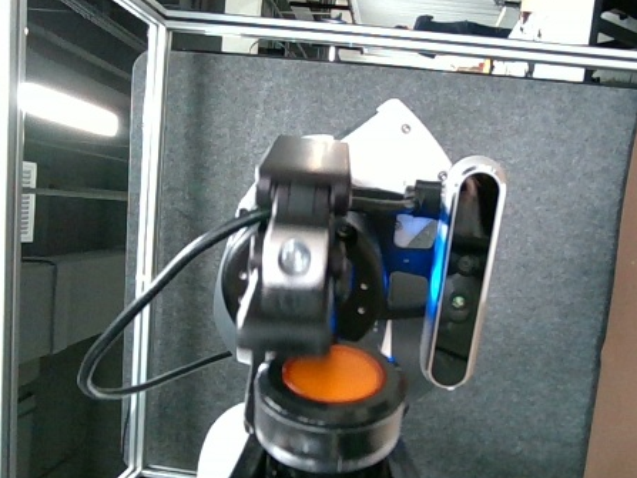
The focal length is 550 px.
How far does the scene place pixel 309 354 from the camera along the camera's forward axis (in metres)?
0.148

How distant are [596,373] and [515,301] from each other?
27.2 cm

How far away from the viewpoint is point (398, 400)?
140mm

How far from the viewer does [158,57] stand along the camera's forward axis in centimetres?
143.2

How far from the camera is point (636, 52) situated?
4.024 feet

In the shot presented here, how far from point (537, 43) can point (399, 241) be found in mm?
1201

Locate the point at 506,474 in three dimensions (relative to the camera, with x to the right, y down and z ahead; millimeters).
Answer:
(497, 622, 1386)

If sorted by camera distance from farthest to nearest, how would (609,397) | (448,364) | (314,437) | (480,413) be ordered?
(480,413) → (609,397) → (448,364) → (314,437)

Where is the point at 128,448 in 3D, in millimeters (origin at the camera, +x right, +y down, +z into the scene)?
(-503, 560, 1484)

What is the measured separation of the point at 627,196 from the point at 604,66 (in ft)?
1.018

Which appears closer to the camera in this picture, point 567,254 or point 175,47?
point 567,254

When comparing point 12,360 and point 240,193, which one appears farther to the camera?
point 240,193

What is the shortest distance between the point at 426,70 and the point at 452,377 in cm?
125.4

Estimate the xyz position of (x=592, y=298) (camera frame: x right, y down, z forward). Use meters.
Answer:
(0.685, 0.149, 1.318)

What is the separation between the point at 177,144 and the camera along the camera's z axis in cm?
153.1

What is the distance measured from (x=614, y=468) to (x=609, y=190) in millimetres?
654

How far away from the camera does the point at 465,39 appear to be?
1.301m

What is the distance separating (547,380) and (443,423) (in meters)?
0.294

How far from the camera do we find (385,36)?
132.0 centimetres

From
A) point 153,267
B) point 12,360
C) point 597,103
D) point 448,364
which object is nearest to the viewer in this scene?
point 448,364

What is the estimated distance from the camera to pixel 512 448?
4.526 ft

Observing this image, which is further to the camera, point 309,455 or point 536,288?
point 536,288

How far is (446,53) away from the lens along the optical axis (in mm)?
1322
